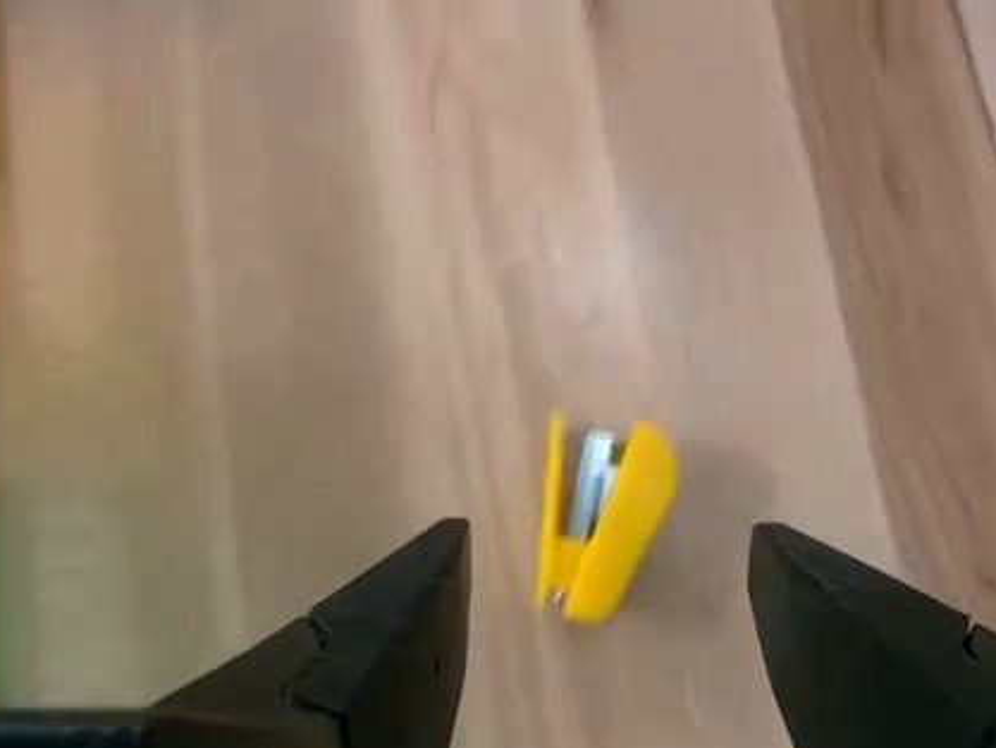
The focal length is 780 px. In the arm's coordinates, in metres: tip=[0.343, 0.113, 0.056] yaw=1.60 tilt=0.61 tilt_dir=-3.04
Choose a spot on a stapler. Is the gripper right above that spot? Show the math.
Stapler: at (600, 517)
Spot straight below the gripper: (613, 587)
Offset right in the picture ≈ -0.003 m
Offset up in the picture ≈ 0.014 m
Picture right, in the arm's axes = (cos(yaw), sin(yaw)) = (cos(1.60), sin(1.60)) = (-0.029, 1.000)
Picture up, in the arm's axes = (-sin(yaw), cos(yaw)) = (-1.000, -0.029)
Move = offset right × picture right + offset up × picture up = -0.003 × (-0.029, 1.000) + 0.014 × (-1.000, -0.029) = (-0.014, -0.003) m
Goal = tip + move = (0.343, 0.113) + (-0.014, -0.003) = (0.329, 0.110) m
Distance to move = √((-0.014)² + (-0.003)²) = 0.014 m
Lined up (within 0.02 m)? 0.014 < 0.02, so yes
